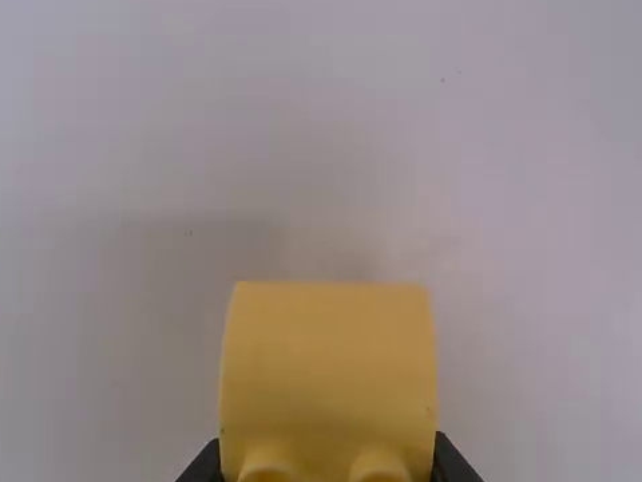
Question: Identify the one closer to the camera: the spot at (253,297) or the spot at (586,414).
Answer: spot at (253,297)

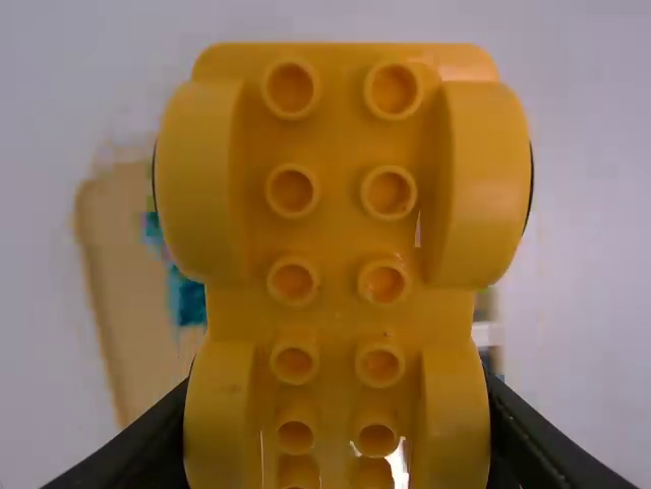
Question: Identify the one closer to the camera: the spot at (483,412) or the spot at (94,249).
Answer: spot at (483,412)

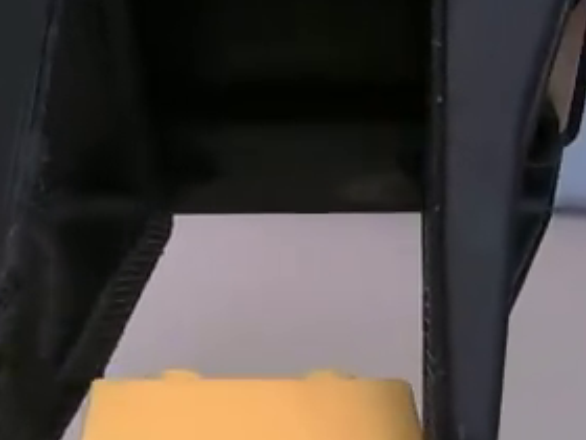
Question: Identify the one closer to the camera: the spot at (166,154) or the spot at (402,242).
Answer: spot at (166,154)

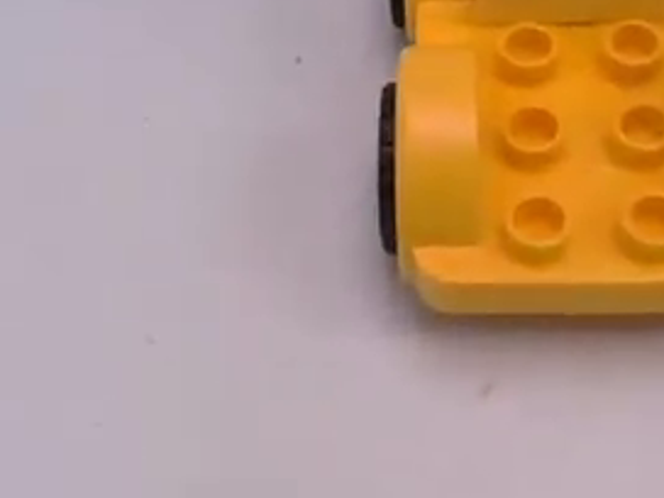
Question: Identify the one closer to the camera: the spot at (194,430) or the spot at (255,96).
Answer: spot at (194,430)

